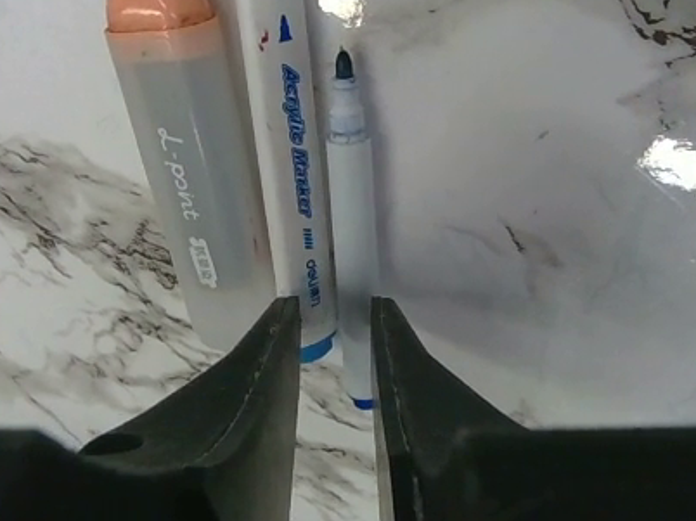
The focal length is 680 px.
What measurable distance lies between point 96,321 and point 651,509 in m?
0.188

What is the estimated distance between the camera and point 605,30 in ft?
0.369

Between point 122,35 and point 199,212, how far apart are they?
3.8cm

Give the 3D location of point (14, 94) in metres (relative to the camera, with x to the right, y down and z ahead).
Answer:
(-0.080, -0.040, 0.162)

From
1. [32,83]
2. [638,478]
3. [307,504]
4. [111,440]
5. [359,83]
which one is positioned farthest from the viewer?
[307,504]

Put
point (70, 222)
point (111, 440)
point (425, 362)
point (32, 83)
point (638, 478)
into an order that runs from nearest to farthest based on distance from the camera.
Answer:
point (638, 478)
point (111, 440)
point (425, 362)
point (32, 83)
point (70, 222)

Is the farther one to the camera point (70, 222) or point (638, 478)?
point (70, 222)

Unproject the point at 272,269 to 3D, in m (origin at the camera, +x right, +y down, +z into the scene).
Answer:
(-0.017, 0.002, 0.155)

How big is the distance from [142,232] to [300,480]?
8.9 cm

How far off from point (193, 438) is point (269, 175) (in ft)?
0.233

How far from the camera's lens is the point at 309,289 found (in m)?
0.151

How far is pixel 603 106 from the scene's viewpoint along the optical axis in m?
0.120

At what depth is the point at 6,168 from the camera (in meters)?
0.177

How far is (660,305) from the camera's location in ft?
0.451

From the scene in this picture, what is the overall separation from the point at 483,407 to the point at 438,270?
0.066 m

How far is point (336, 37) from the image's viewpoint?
129 millimetres

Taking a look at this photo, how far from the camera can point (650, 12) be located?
0.109 meters

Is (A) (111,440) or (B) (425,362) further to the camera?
(B) (425,362)

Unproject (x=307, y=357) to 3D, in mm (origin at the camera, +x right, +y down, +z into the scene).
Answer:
(-9, 23, 161)

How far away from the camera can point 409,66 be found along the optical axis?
0.418 feet

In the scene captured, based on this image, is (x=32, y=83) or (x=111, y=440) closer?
(x=111, y=440)

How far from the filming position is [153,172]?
0.144 metres

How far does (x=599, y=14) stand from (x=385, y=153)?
4.8 centimetres
